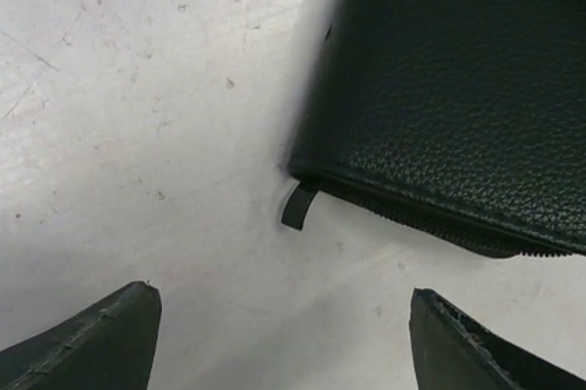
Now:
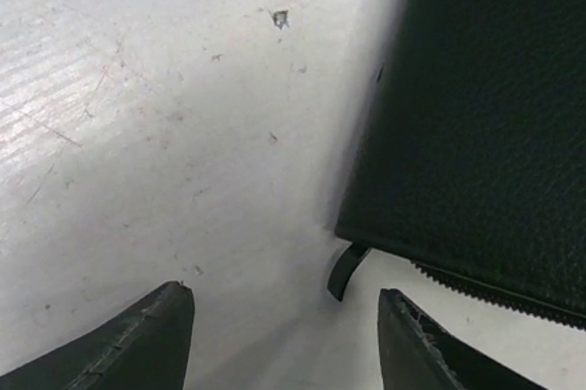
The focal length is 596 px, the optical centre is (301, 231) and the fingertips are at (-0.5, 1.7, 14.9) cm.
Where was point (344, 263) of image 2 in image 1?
[296, 199]
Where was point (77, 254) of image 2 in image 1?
[50, 169]
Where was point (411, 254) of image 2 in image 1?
[364, 183]
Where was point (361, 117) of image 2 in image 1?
[310, 71]
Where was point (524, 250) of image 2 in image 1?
[454, 178]
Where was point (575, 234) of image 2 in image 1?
[491, 166]
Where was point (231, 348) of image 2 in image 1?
[190, 272]
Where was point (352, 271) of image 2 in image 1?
[307, 206]
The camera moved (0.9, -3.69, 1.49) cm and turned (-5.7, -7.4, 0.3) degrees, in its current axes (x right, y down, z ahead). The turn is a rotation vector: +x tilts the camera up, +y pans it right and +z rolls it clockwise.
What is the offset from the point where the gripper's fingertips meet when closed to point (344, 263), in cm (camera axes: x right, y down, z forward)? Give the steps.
In image 1: (296, 199)
Lens distortion: small
Without the rotation = (296, 199) rotated by (5.7, 7.4, -0.3) degrees = (373, 138)
Shift in y = 138 - 263 = -125 px
Pixels from centre = 138 - 231 = -93 px
Depth = (focal length × move down - pixels from centre × move ahead) / shift = (596 × (-3.69) - (-93) × 1.49) / (-125) = (-2199.24 - (-138.57)) / (-125) = -2060.67 / (-125) = 16.5 cm
Right of the camera = (x - centre x) × depth / focal length = (344 - 301) × 16.5 / 596 = 1.2 cm
Down from the camera = (y - centre y) × depth / focal length = (263 - 231) × 16.5 / 596 = 0.9 cm
Offset = (right, down, depth) - fingertips = (1.2, 0.9, 16.5) - (-0.5, 1.7, 14.9) = (1.7, -0.8, 1.6) cm
Would closing now pinch that exact spot? no
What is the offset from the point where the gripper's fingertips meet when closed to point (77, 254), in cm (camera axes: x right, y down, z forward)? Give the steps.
In image 1: (50, 169)
Lens distortion: small
Without the rotation = (50, 169) rotated by (5.7, 7.4, -0.3) degrees = (133, 113)
Shift in y = 113 - 254 = -141 px
Pixels from centre = 113 - 231 = -118 px
Depth = (focal length × move down - pixels from centre × move ahead) / shift = (596 × (-3.69) - (-118) × 1.49) / (-141) = (-2199.24 - (-175.82)) / (-141) = -2023.42 / (-141) = 14.4 cm
Right of the camera = (x - centre x) × depth / focal length = (77 - 301) × 14.4 / 596 = -5.4 cm
Down from the camera = (y - centre y) × depth / focal length = (254 - 231) × 14.4 / 596 = 0.6 cm
Offset = (right, down, depth) - fingertips = (-5.4, 0.6, 14.4) - (-0.5, 1.7, 14.9) = (-4.9, -1.1, -0.5) cm
Would closing now pinch that exact spot? maybe
